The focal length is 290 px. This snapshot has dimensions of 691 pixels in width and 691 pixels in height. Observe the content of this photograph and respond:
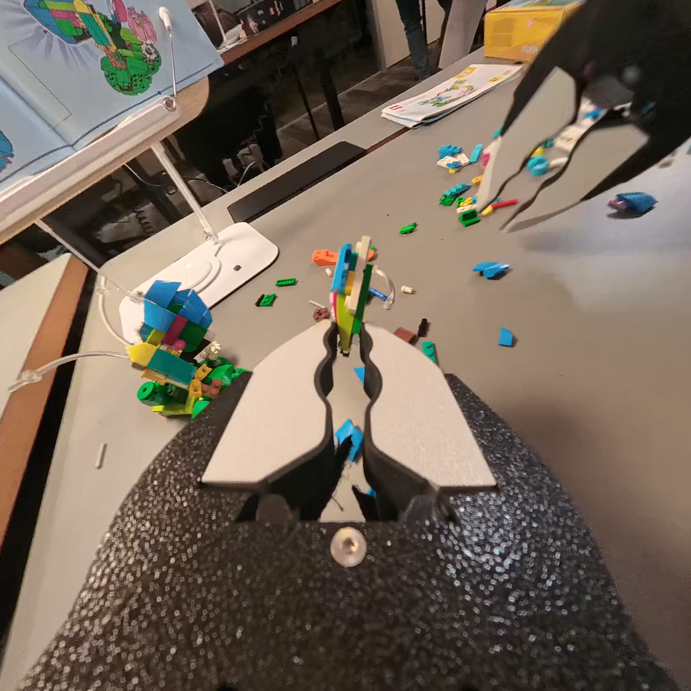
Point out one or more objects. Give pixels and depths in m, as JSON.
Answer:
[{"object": "partly built lego model", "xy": [172, 347], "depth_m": 0.225}, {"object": "open instruction book", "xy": [93, 55], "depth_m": 0.264}, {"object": "booklet", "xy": [448, 93], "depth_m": 0.510}, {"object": "yellow box", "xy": [523, 30], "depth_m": 0.473}, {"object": "grey table", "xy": [561, 392], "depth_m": 0.181}]

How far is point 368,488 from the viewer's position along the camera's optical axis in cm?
18.3

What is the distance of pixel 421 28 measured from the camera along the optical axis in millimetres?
2517

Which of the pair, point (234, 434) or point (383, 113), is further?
point (383, 113)

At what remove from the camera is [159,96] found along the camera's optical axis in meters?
0.298

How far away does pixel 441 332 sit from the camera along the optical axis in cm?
23.4

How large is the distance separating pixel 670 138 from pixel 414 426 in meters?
0.222

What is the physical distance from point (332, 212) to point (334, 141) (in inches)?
10.47

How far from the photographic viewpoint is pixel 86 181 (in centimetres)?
28.0

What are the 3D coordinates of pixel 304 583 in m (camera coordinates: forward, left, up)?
(0.045, 0.006, -0.037)

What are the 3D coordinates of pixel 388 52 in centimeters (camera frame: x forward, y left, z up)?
(328.5, -49.1, 331.8)

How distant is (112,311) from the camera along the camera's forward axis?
434 millimetres

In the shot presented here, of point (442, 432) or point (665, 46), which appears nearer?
point (442, 432)

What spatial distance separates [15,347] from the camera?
35.6 centimetres

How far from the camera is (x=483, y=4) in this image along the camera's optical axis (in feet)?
6.484

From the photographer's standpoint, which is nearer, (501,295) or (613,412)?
(613,412)

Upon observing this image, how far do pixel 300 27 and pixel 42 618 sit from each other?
1.911 m

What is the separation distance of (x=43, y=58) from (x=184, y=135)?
1.436 meters
